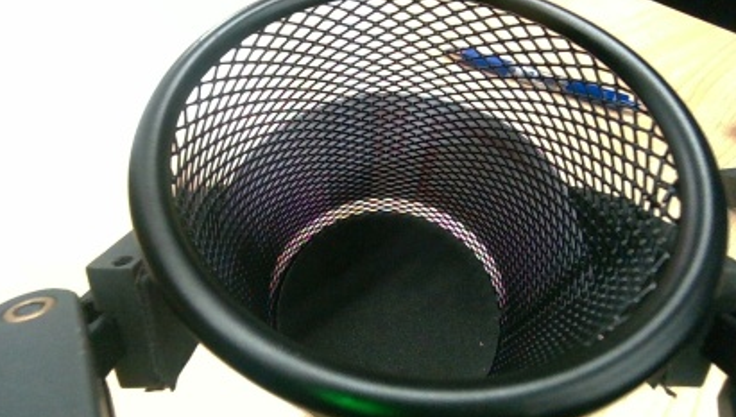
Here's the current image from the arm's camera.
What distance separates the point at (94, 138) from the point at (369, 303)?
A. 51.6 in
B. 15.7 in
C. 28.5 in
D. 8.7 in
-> D. 8.7 in
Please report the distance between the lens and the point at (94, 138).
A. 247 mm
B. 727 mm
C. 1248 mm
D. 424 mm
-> A. 247 mm
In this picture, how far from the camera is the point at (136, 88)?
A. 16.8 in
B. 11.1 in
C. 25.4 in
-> B. 11.1 in
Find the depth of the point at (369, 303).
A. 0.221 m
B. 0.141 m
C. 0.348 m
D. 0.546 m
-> B. 0.141 m
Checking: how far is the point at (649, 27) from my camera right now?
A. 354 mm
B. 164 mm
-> A. 354 mm
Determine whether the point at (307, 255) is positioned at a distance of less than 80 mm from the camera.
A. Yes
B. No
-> B. No
